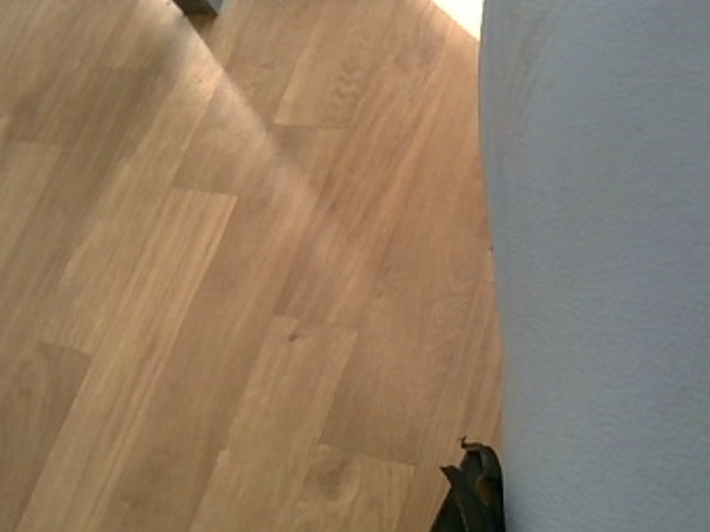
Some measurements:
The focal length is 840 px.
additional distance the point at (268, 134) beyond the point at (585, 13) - 92.6 centimeters.
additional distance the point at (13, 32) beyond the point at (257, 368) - 51.6 centimeters.
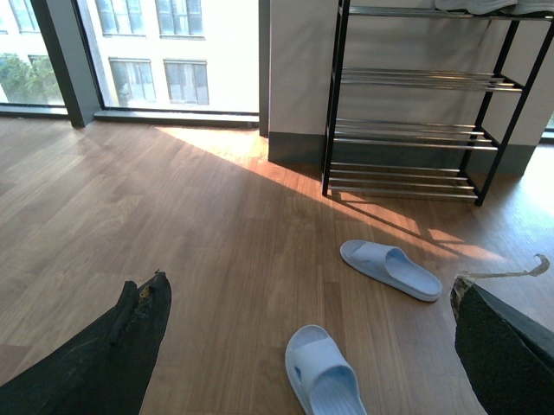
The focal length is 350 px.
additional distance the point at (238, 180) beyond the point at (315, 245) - 29.8 centimeters.
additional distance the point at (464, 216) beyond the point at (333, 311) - 28.6 centimeters.
